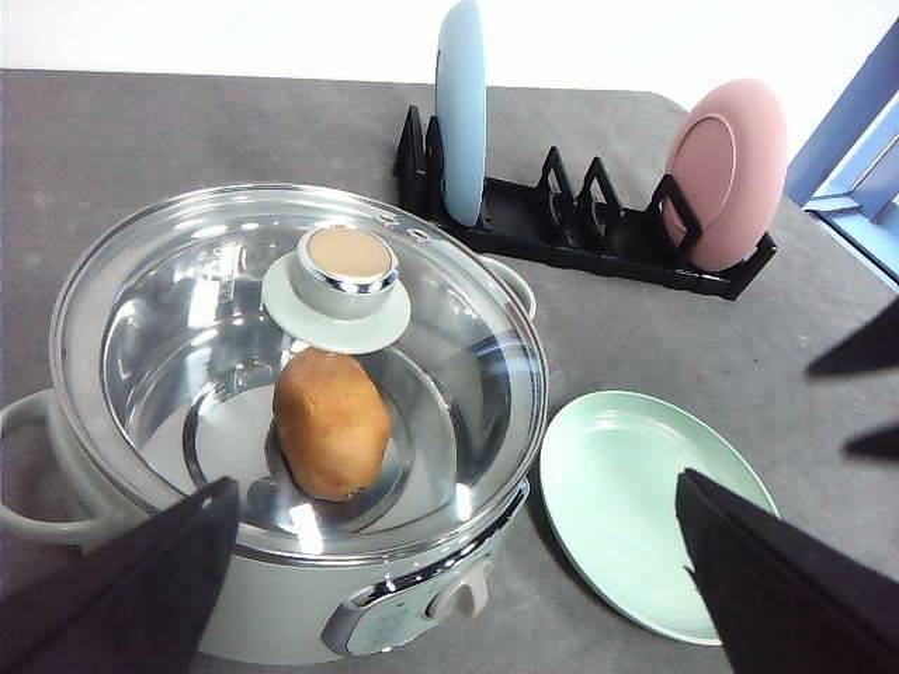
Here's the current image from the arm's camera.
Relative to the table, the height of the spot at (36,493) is 0.0 in.
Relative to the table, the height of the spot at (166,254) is 5.1 in.
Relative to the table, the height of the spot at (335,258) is 7.8 in.
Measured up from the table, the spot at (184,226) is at 5.4 in.
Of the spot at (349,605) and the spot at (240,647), the spot at (240,647) is lower.
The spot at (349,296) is 7.5 in above the table.
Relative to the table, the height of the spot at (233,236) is 5.0 in.
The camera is 15.2 in above the table.
